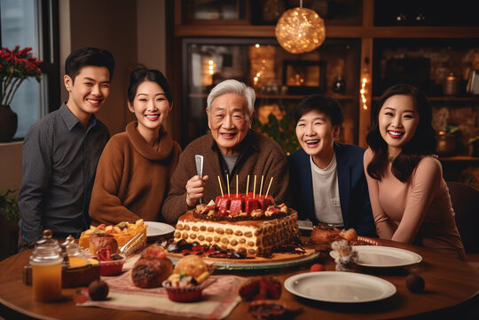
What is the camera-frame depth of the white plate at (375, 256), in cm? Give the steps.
Edge pixels: (329, 254), (422, 258)
Real size across the line of sight ~ 31.4 cm
Size in the image = sqrt((422 - 329)**2 + (258 - 254)**2) = 93 px
Focal length ~ 500 px
Distance = focal length * real size / size in the image = 500 * 31.4 / 93 = 168.8 cm
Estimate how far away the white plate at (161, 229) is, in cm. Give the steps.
Edge pixels: (146, 229), (174, 229)
Real size across the line of sight ~ 11.8 cm
Size in the image = 174 - 146 = 28 px
Distance = focal length * real size / size in the image = 500 * 11.8 / 28 = 210.7 cm
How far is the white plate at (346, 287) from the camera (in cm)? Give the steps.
Edge pixels: (283, 287), (396, 287)
Real size across the line of sight ~ 31.0 cm
Size in the image = 396 - 283 = 113 px
Distance = focal length * real size / size in the image = 500 * 31.0 / 113 = 137.2 cm
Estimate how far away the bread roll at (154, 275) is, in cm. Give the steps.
Edge pixels: (131, 272), (172, 272)
Real size across the line of sight ~ 11.5 cm
Size in the image = 172 - 131 = 41 px
Distance = focal length * real size / size in the image = 500 * 11.5 / 41 = 140.2 cm
